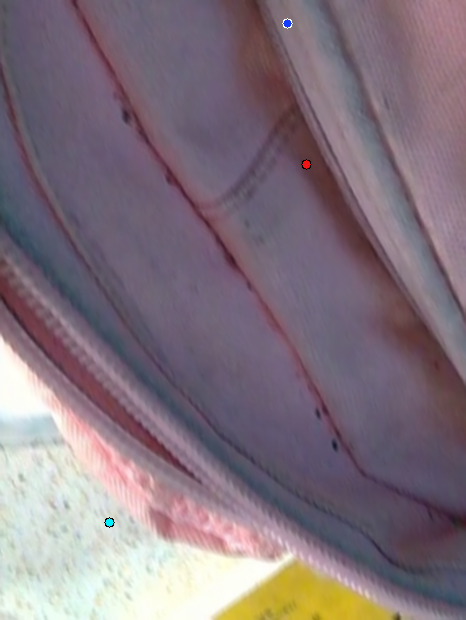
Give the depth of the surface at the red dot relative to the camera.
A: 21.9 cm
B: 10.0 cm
B: 10.0 cm
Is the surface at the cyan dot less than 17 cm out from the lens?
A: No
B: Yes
A: No
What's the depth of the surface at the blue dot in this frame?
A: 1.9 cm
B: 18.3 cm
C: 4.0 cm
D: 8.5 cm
D: 8.5 cm
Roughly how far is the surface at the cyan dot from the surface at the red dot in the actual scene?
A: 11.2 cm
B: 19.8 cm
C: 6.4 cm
B: 19.8 cm
